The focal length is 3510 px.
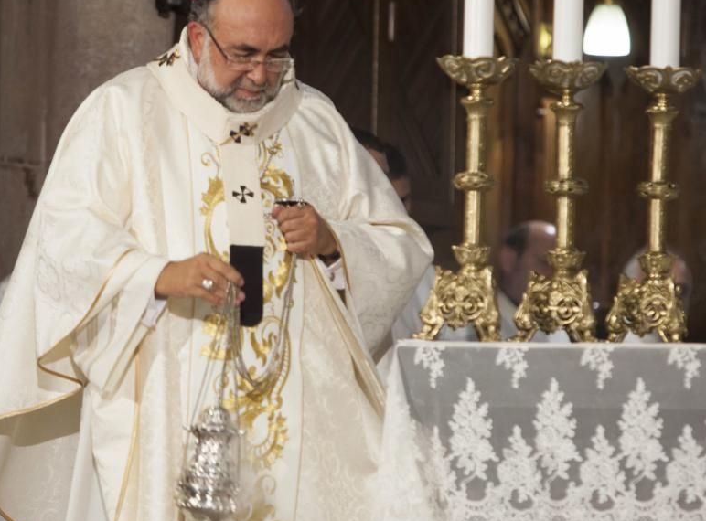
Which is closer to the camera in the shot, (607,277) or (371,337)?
(371,337)

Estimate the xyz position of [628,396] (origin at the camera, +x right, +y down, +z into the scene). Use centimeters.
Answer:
(61, 30, 771)

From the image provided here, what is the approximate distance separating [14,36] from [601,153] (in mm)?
9633

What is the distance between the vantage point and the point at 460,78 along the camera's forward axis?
8.27 metres

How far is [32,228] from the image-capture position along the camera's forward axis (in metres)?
8.74

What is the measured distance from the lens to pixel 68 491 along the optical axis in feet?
30.6

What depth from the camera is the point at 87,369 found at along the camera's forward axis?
8.42 metres

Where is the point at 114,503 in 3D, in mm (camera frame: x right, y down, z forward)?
(-562, 573, 8279)

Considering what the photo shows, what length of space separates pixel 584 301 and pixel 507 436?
2.59 ft

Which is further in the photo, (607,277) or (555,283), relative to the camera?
(607,277)

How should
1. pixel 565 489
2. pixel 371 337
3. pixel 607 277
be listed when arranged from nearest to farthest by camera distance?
pixel 565 489 → pixel 371 337 → pixel 607 277

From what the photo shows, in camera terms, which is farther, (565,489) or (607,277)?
(607,277)

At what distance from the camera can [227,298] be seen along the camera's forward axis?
8.04 meters

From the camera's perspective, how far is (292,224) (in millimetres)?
8265

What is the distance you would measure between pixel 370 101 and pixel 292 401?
7.24 meters

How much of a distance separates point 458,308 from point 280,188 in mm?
795

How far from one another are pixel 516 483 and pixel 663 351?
0.45 metres

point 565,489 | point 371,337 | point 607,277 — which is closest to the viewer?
point 565,489

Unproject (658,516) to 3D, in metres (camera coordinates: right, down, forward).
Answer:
(0.66, 0.56, 7.62)

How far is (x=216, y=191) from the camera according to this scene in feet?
28.7

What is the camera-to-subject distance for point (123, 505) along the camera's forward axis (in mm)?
8295

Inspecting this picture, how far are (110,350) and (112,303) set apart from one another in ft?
0.36

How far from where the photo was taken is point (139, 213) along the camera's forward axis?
338 inches
